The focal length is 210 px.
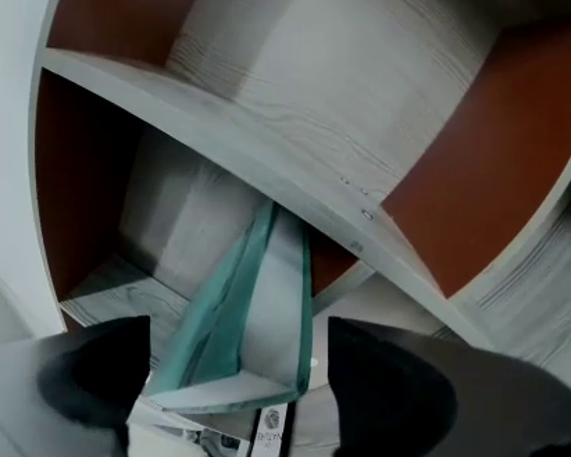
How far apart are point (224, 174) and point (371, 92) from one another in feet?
0.542

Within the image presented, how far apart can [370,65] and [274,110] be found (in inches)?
3.85

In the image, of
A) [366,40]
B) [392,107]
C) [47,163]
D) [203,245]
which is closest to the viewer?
[47,163]

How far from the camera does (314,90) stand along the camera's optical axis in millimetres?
172

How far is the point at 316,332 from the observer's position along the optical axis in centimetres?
35.5

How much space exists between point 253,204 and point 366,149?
0.424 ft

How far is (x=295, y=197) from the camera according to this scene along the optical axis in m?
0.084

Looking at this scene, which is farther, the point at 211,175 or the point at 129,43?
the point at 211,175

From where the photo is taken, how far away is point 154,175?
0.210 metres

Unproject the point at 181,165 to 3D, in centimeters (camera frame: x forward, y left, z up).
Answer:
(20.5, 11.3, 7.0)

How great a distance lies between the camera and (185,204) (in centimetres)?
22.9

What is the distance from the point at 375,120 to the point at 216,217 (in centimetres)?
19.9

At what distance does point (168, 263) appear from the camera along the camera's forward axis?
0.911 feet

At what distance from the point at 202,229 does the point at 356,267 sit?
203 millimetres

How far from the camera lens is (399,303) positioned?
0.314m

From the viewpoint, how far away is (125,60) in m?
0.106

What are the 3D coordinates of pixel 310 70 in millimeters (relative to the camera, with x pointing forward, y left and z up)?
(162, -28, 139)

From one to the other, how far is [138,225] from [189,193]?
0.103 meters

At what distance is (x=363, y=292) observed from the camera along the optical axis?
0.300 metres

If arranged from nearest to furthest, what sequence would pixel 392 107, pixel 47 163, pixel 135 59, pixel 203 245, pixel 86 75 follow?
pixel 86 75 → pixel 47 163 → pixel 135 59 → pixel 392 107 → pixel 203 245

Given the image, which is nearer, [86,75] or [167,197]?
[86,75]

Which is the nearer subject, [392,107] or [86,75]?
[86,75]

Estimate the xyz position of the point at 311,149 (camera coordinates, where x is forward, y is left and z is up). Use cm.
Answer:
(19.9, -2.7, 7.6)
